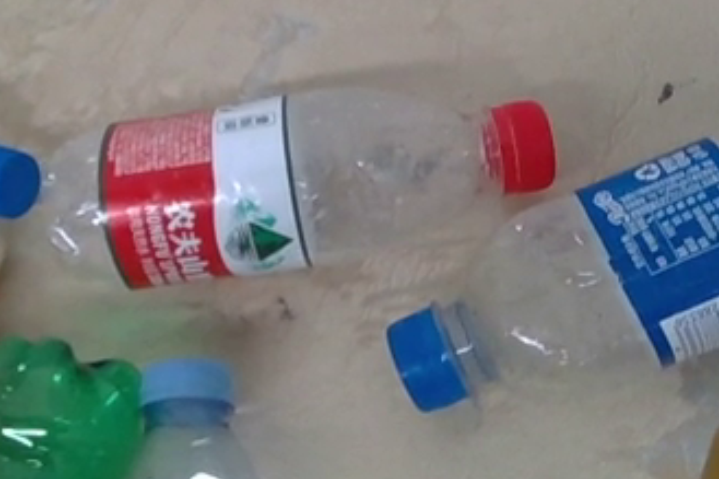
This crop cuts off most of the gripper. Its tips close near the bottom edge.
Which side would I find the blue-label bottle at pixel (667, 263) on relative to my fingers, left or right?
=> Right, judging by the image.
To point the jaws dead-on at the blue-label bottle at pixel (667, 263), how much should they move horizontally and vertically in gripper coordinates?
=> It's 107 mm to the right and 61 mm down.
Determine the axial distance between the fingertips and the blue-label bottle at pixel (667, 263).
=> 128 mm ahead.
